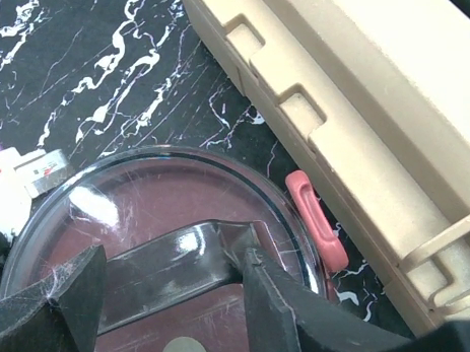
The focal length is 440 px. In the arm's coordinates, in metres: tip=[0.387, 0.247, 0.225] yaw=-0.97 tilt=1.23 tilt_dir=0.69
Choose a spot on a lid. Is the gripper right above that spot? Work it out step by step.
Lid: pixel (154, 190)
Going straight down, the gripper lands at: (174, 259)
Gap right in the image ≈ -0.017 m
Gap up in the image ≈ 0.038 m
Image right, in the arm's axes = (cos(yaw), sin(yaw)) = (cos(-0.97), sin(-0.97)) = (0.565, -0.825)
Image up, in the arm's axes = (-sin(yaw), cos(yaw)) = (0.825, 0.565)
Move = gap right × image right + gap up × image up = -0.017 × (0.565, -0.825) + 0.038 × (0.825, 0.565) = (0.022, 0.035) m
Goal = tip + move = (0.387, 0.247) + (0.022, 0.035) = (0.409, 0.282) m
Distance to move = √(0.022² + 0.035²) = 0.041 m
Lined up (within 0.02 m)? 0.041 ≥ 0.02, so no
